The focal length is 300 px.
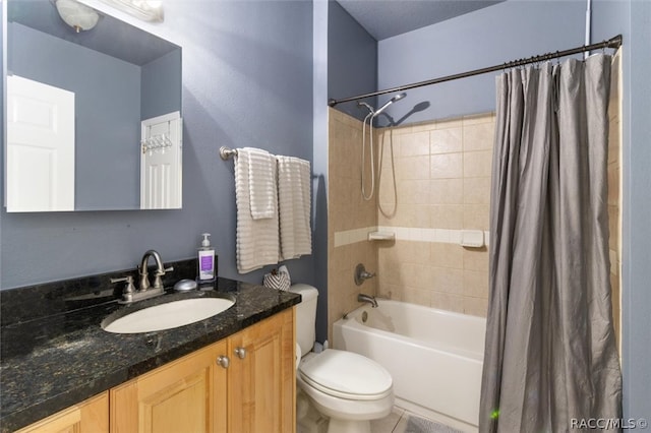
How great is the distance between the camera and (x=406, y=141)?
2414 mm

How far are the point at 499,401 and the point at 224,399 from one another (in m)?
1.24

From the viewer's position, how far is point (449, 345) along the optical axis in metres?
2.18

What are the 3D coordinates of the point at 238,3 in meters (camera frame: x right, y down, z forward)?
(-0.44, -1.08, 1.52)

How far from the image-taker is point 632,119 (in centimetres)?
101

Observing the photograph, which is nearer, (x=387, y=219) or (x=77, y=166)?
(x=77, y=166)

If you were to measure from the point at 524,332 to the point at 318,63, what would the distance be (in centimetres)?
191

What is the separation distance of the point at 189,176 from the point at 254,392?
0.90 metres

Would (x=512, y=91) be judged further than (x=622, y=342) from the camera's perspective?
Yes

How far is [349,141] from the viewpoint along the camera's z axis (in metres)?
2.18

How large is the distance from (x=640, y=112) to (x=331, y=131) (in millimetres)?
1433

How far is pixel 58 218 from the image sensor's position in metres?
0.95

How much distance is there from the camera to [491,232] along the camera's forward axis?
1.45 metres

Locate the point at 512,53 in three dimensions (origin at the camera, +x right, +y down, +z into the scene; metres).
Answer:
(1.29, -1.13, 2.08)

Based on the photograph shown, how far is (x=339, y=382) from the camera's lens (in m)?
1.39

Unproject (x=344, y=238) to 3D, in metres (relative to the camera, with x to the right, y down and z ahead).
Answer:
(0.13, 0.16, 2.13)

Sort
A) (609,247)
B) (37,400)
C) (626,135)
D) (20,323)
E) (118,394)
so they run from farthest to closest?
(609,247) → (626,135) → (20,323) → (118,394) → (37,400)

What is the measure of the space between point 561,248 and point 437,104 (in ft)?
4.70

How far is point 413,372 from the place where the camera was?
1.75 m

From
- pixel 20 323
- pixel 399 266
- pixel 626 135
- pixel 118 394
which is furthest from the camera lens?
pixel 399 266

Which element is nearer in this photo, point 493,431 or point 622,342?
point 622,342

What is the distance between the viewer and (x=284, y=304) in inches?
41.7

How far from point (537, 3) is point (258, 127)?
6.62ft
